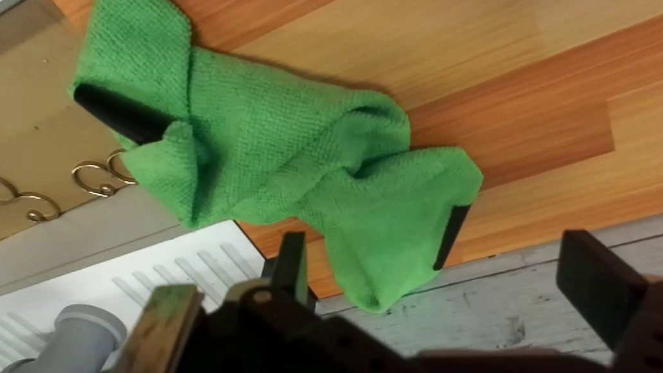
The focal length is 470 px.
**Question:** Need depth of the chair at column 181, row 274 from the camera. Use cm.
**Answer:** not in the image

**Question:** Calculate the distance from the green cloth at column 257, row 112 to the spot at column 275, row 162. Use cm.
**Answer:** 2.4

